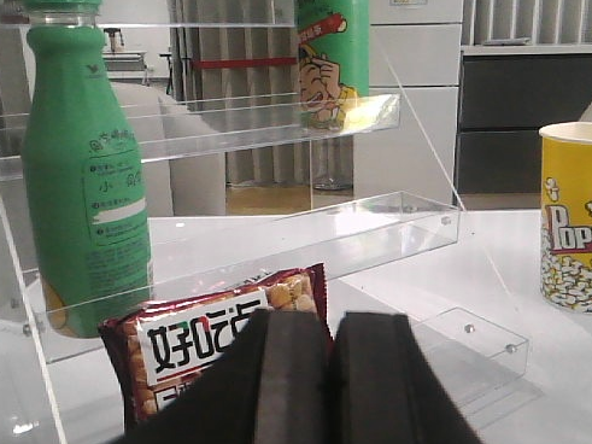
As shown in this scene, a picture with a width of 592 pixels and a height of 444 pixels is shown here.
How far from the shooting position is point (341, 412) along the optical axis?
0.272 ft

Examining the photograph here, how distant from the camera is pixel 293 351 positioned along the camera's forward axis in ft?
0.331

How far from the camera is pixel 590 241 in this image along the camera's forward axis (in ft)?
1.814

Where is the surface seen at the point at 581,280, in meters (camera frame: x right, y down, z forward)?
(0.281, 0.058, 0.570)

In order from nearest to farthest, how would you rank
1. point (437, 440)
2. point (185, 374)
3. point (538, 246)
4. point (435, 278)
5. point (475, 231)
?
point (437, 440)
point (185, 374)
point (435, 278)
point (538, 246)
point (475, 231)

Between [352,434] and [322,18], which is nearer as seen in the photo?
[352,434]

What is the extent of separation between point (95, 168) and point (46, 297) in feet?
0.294

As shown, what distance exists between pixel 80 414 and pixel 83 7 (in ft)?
0.979

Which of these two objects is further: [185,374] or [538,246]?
[538,246]

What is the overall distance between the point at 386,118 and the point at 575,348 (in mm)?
267

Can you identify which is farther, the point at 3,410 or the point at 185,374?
the point at 3,410

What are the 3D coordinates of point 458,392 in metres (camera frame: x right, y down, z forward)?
(0.129, 0.136, 0.466)

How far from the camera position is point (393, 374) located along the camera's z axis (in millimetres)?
92

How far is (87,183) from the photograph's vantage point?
0.340 metres

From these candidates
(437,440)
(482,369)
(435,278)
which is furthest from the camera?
(435,278)

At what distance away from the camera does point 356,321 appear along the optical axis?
4.26 inches

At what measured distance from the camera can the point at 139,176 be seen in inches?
14.44

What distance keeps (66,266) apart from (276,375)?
0.953 ft

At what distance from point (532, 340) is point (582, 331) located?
0.180ft

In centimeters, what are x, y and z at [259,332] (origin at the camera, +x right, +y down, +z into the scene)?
(-0.6, 2.0, 10.6)

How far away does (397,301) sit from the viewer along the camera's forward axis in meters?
0.631

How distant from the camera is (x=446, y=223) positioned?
0.510 m

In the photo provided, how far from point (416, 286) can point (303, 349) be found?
579mm
